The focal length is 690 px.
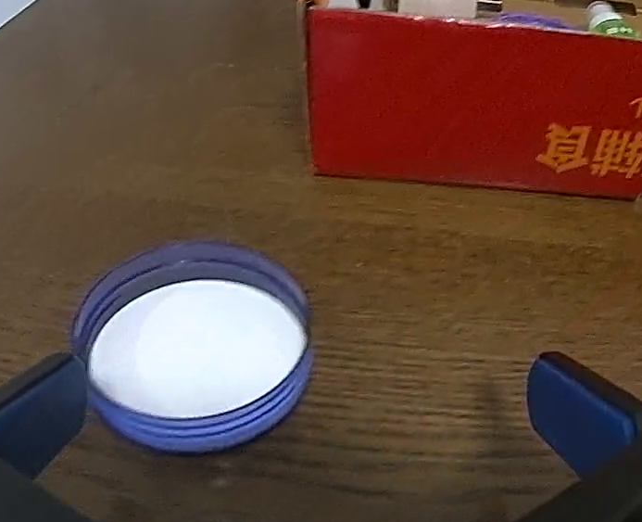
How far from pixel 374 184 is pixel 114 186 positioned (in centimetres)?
10.2

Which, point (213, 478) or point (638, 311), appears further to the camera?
point (638, 311)

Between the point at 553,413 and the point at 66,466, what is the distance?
0.402 ft

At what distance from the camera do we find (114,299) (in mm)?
203

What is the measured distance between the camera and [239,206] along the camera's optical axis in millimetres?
255

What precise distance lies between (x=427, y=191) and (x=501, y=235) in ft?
0.12

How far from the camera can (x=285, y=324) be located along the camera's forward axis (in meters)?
0.20

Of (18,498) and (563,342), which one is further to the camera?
(563,342)

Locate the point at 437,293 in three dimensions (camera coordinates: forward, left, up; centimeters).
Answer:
(22.1, -3.7, -1.1)

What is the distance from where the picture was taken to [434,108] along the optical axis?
23.8cm

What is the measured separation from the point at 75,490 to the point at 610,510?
0.14 meters

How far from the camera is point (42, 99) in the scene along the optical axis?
1.051 ft

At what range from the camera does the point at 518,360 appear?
0.651ft

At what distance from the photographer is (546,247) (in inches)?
9.29

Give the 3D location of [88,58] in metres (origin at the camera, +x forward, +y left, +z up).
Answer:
(0.354, 0.128, 0.109)

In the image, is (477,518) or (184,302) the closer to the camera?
(477,518)

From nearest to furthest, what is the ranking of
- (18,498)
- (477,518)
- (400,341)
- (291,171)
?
(18,498), (477,518), (400,341), (291,171)

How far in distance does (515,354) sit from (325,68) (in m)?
0.12

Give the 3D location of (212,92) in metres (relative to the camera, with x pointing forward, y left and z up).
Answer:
(0.322, 0.052, 0.080)

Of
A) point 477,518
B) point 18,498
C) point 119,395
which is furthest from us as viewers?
point 119,395

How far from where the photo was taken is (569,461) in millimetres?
122

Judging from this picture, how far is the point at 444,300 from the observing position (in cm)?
21.8

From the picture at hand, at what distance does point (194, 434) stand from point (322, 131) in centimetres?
12.8
